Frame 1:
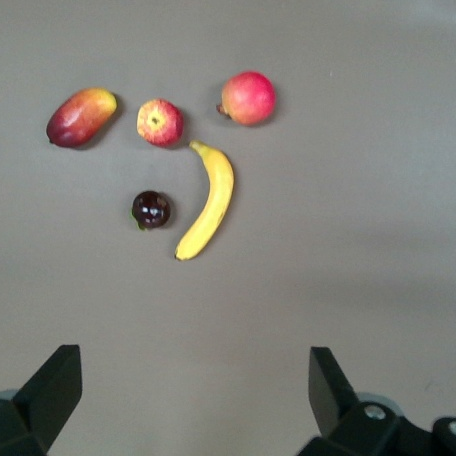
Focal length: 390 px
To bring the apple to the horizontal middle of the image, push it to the right.
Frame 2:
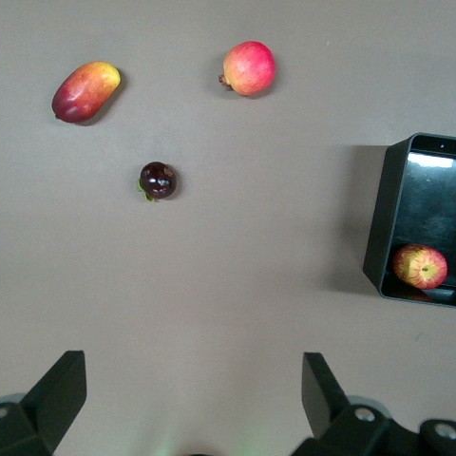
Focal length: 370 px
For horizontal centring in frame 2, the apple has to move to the left.
